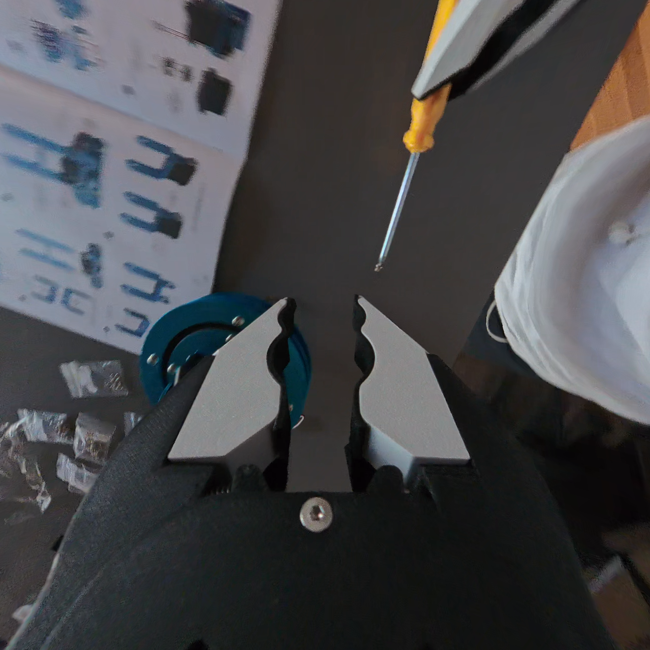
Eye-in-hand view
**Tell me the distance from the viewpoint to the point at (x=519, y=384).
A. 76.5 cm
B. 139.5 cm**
B. 139.5 cm

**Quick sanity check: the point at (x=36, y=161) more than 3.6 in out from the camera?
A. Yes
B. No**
A. Yes

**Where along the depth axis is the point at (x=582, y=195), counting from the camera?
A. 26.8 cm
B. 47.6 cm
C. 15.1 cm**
A. 26.8 cm

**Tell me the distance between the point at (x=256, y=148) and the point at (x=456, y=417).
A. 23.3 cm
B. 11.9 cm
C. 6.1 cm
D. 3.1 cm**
A. 23.3 cm

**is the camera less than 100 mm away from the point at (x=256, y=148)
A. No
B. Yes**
A. No

